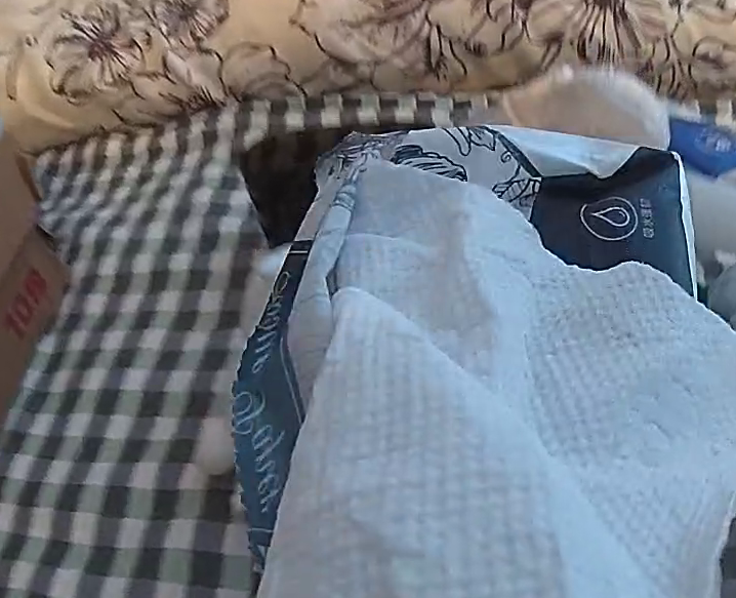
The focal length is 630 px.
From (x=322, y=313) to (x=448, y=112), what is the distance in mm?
244

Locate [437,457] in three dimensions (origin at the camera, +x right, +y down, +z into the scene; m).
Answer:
(0.007, 0.017, 0.067)

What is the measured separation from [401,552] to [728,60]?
332 millimetres

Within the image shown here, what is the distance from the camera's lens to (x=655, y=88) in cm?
30.4

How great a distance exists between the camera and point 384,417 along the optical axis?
0.233 ft

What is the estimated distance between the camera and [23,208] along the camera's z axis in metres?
0.23

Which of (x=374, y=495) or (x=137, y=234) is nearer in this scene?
(x=374, y=495)

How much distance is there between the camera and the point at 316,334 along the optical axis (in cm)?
9.0

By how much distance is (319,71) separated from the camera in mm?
322

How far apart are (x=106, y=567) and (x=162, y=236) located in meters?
0.15

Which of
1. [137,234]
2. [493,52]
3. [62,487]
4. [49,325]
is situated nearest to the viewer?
[62,487]

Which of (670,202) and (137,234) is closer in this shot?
(670,202)

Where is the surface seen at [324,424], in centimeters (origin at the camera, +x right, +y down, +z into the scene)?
(-0.5, 1.4, 7.3)

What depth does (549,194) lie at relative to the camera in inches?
4.25

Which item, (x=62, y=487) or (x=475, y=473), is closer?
(x=475, y=473)

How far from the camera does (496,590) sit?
0.06 meters

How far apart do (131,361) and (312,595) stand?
0.19 metres

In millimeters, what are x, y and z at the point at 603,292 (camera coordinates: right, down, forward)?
(33, -1, 86)

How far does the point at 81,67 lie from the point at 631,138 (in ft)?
0.99

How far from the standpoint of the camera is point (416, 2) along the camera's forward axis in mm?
304

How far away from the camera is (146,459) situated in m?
0.20

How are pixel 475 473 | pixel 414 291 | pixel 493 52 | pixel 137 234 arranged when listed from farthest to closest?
pixel 493 52 > pixel 137 234 > pixel 414 291 > pixel 475 473

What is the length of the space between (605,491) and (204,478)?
0.483 ft
